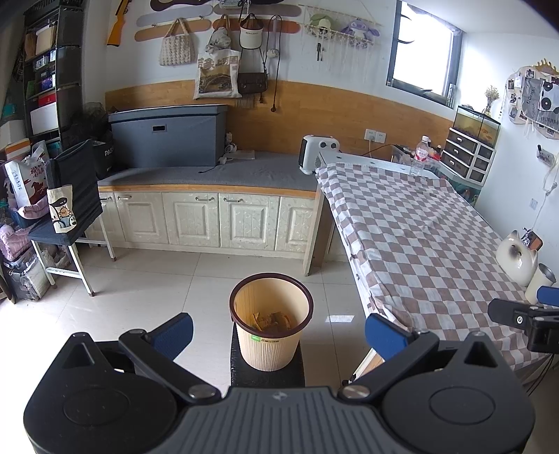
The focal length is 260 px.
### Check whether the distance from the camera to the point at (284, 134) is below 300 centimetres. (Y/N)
Y

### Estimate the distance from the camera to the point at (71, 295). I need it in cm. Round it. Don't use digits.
one hundred twenty-three centimetres

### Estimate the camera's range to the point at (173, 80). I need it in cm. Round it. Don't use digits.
one hundred forty-two centimetres

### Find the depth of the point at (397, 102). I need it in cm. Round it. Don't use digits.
one hundred fifty-four centimetres

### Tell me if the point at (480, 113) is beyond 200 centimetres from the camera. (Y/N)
N

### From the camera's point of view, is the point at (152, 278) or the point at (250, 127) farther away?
the point at (250, 127)

